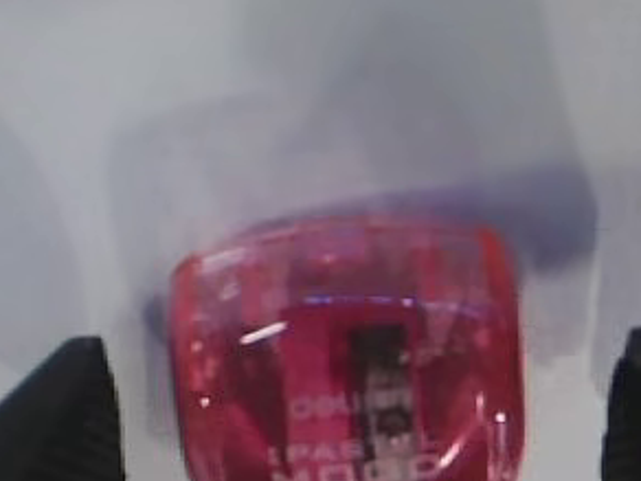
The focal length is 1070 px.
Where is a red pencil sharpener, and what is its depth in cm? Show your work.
Location: (347, 350)
Opposite edges: (178, 416), (520, 397)
Apparent size = sqrt((520 - 178)^2 + (416 - 397)^2) = 343 px
Real size ≈ 3.6 cm
Depth = focal length * real size / apparent size = 1070 * 3.6 / 343 = 11.2 cm
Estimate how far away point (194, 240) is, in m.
0.12
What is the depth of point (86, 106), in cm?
11.6
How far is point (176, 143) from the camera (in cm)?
11.8
